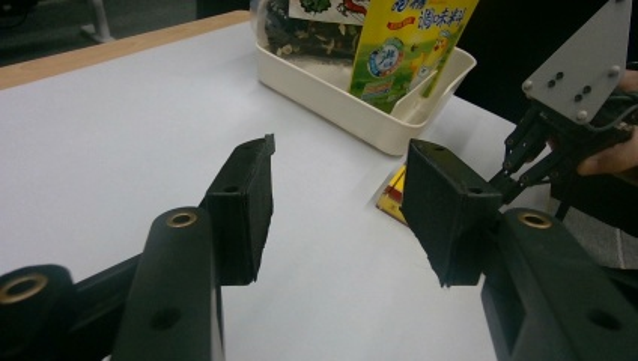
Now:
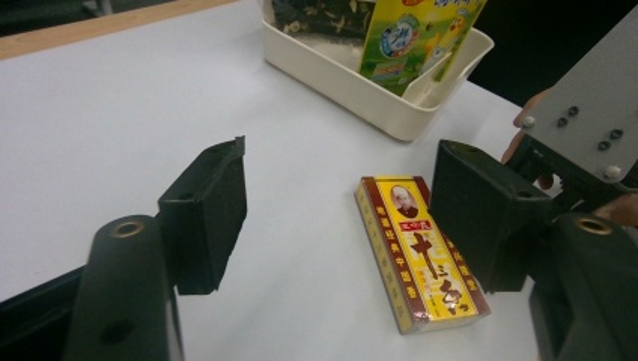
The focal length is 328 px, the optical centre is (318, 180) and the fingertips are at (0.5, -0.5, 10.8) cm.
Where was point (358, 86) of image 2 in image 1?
[349, 104]
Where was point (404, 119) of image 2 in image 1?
[393, 135]
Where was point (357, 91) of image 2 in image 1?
[348, 109]
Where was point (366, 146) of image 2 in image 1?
[359, 161]
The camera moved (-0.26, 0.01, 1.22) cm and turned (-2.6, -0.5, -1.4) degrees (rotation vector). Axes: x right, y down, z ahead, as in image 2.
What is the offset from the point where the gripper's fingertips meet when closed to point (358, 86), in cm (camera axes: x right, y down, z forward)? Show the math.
Same point in image 1: (349, 104)
Lens distortion: small
Corrected for the turn = (349, 104) rotated by (2.6, 0.5, 1.4) degrees = (354, 89)
Disparity in x = 354 - 358 = -4 px, too small to triangulate
Depth: about 33.1 cm
Right of the camera = (x - centre x) * depth / focal length = (358 - 318) * 33.1 / 328 = 4.0 cm
Down from the camera = (y - centre y) * depth / focal length = (86 - 180) * 33.1 / 328 = -9.5 cm
Offset = (right, down, depth) - fingertips = (4.0, -9.5, 33.1) - (0.5, -0.5, 10.8) = (3.5, -9.0, 22.3) cm
Would closing now pinch that exact spot? no
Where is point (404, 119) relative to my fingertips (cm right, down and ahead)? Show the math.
Same point in image 1: (393, 135)
Lens distortion: small
Corrected for the turn = (393, 135) rotated by (2.6, 0.5, 1.4) degrees = (398, 122)
Disparity in x = 398 - 404 = -6 px, too small to triangulate
Depth: about 32.4 cm
Right of the camera = (x - centre x) * depth / focal length = (404 - 318) * 32.4 / 328 = 8.5 cm
Down from the camera = (y - centre y) * depth / focal length = (119 - 180) * 32.4 / 328 = -6.0 cm
Offset = (right, down, depth) - fingertips = (8.5, -6.0, 32.4) - (0.5, -0.5, 10.8) = (8.0, -5.5, 21.6) cm
Would closing now pinch that exact spot? no
